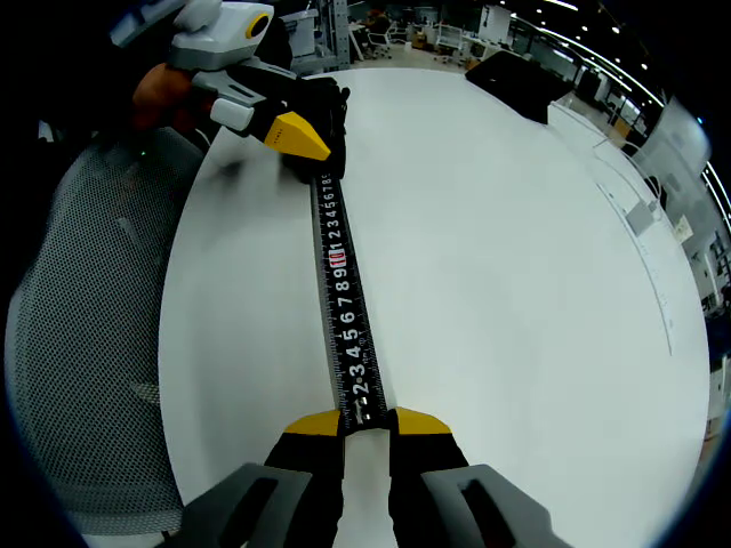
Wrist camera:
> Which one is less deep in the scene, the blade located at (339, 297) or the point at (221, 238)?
The blade located at (339, 297) is nearer the lens.
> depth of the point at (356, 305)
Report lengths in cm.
About 12.8 centimetres from the camera.
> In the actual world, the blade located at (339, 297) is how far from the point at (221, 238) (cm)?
Roughly 13.0 centimetres.
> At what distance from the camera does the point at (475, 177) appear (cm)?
19.5 centimetres.
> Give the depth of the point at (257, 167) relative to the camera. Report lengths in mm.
I'd estimate 224 millimetres.
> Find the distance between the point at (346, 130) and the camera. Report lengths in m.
Around 0.245 metres.
